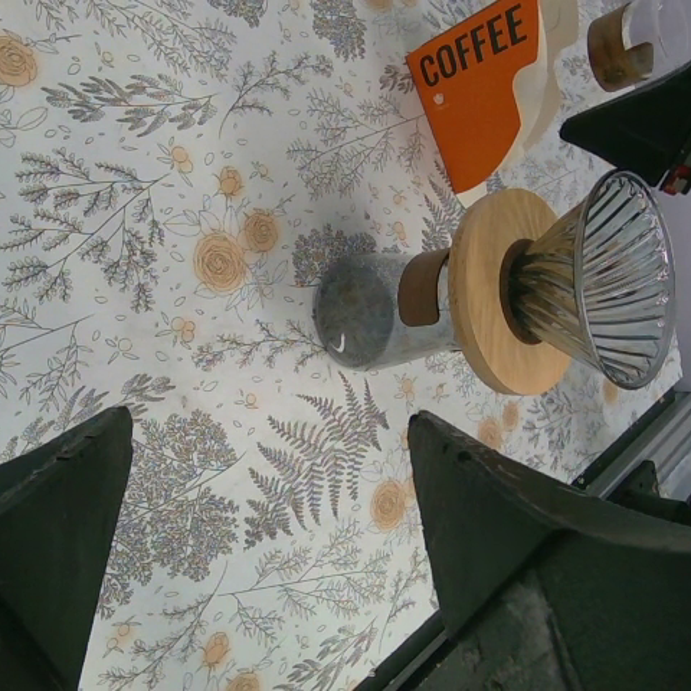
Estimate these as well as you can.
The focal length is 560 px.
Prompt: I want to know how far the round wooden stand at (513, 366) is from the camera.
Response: 309 millimeters

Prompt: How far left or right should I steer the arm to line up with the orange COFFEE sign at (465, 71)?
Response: 151 millimeters right

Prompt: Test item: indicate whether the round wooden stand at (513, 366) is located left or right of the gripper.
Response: right

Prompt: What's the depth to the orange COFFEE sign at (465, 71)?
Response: 440 millimeters

